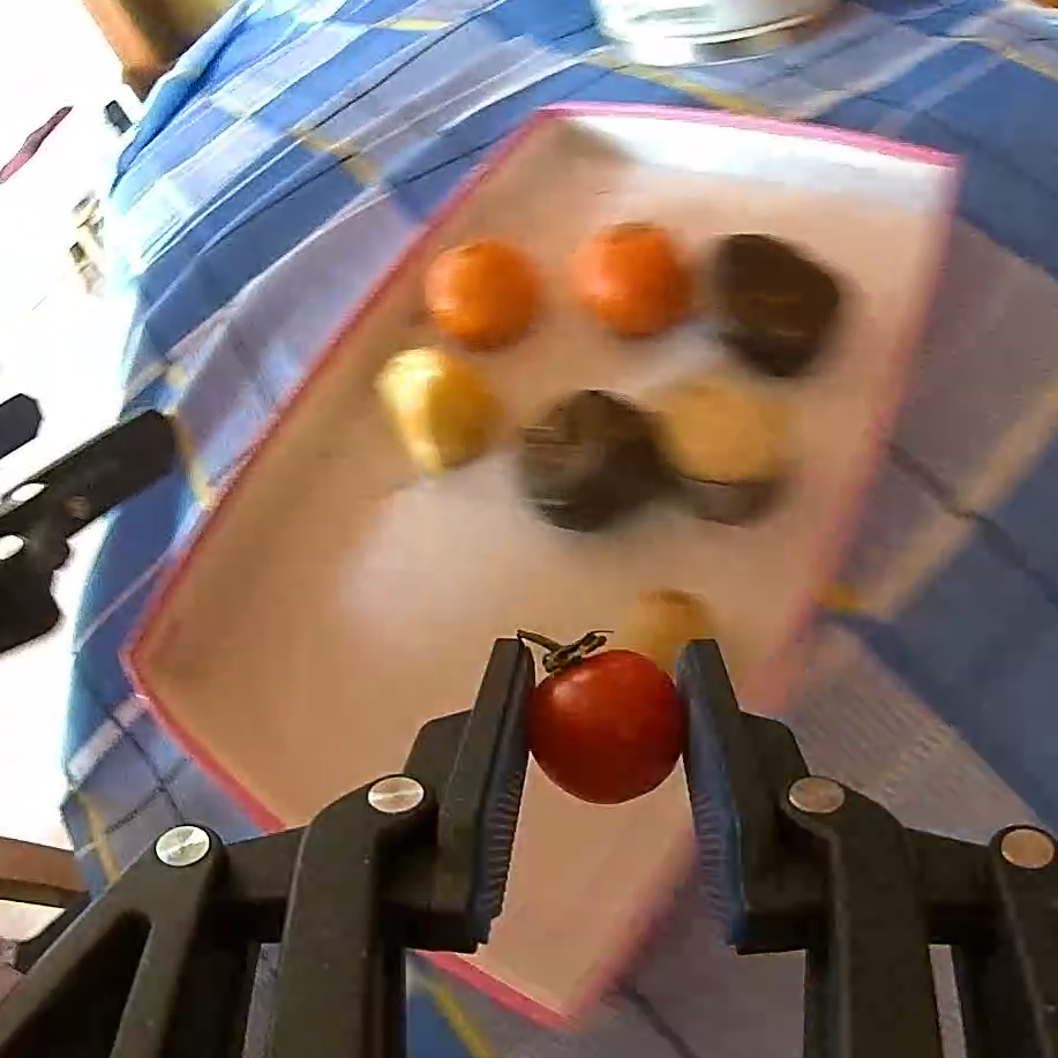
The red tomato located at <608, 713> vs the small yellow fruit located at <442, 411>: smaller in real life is the red tomato.
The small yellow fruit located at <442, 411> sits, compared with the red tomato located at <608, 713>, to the left in the photo.
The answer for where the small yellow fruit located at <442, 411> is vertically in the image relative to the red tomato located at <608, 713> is up.
